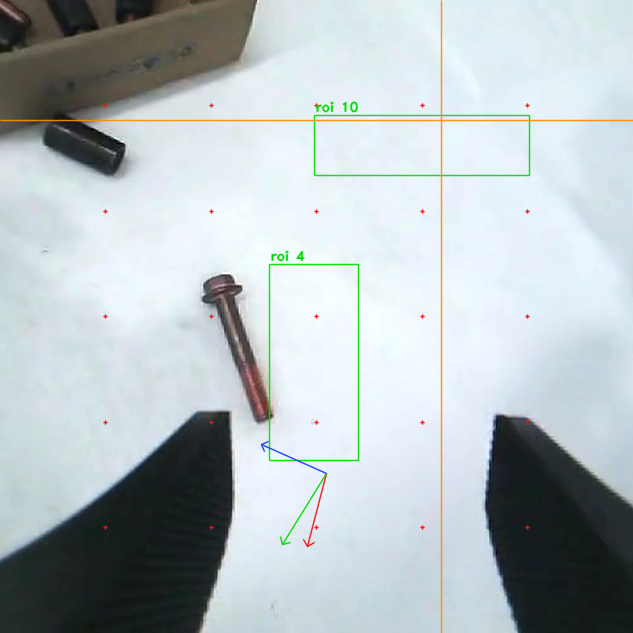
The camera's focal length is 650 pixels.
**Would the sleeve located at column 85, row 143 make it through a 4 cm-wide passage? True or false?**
true

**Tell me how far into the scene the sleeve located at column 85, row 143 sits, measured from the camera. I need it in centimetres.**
31.5 cm

